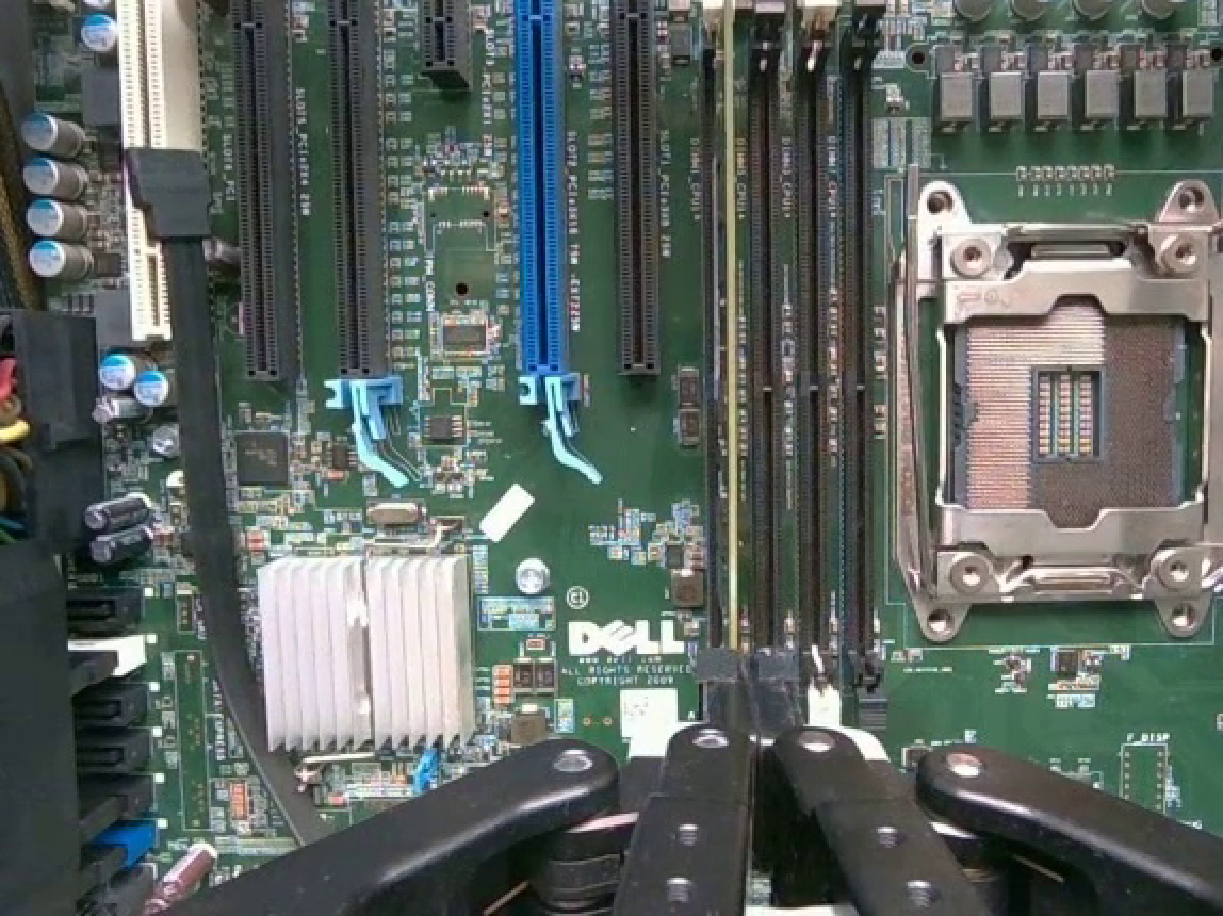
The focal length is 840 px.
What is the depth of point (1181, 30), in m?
0.18
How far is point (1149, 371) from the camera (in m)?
0.19
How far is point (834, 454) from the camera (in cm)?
18.8
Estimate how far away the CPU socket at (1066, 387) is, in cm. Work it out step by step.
Actual span ≈ 8.3 cm
Opposite edges: (1064, 224), (1070, 599)
Span in pixels = √((1070 - 1064)² + (599 - 224)²) = 375 px
Depth = focal length · actual span / span in pixels = 840 · 8.3 / 375 = 18.6 cm
